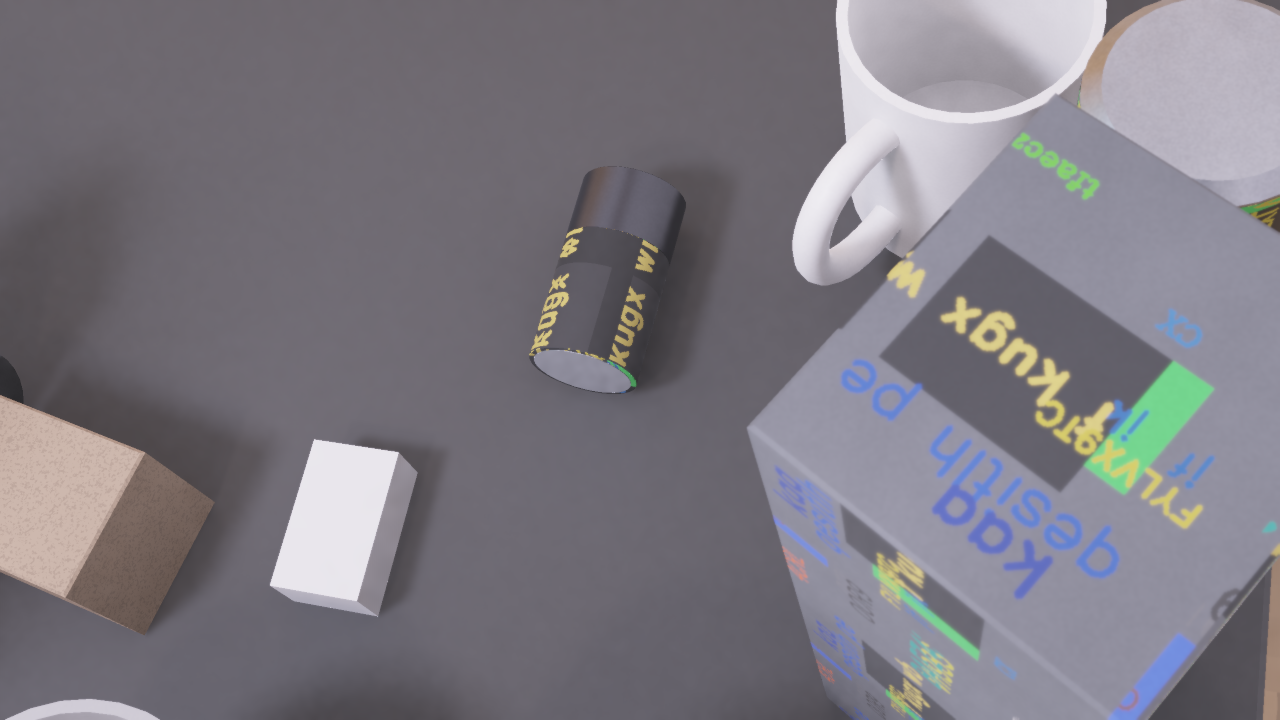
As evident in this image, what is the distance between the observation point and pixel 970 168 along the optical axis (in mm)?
397

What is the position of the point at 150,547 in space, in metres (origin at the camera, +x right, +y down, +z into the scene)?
(-0.143, 0.055, 0.440)

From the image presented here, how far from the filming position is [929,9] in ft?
1.442

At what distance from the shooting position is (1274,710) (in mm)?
1156

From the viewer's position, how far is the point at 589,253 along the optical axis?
44.0 centimetres

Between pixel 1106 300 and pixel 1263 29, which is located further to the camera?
pixel 1263 29

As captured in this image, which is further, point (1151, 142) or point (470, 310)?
point (470, 310)

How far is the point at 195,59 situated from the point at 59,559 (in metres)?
0.203

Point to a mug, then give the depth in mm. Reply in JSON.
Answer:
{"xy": [923, 141], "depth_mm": 390}

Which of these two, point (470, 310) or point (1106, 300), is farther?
point (470, 310)

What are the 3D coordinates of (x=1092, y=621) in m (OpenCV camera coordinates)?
(0.060, 0.035, 0.199)

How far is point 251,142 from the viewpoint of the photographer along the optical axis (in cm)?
51.7

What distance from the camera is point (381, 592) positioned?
0.442 meters

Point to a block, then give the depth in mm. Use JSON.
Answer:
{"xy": [345, 527], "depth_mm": 435}

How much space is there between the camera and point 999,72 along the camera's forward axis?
465 millimetres

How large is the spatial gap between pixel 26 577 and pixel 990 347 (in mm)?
301

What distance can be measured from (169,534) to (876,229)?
0.228 m

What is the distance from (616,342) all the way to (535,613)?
0.269ft

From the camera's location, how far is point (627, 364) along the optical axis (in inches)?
17.08
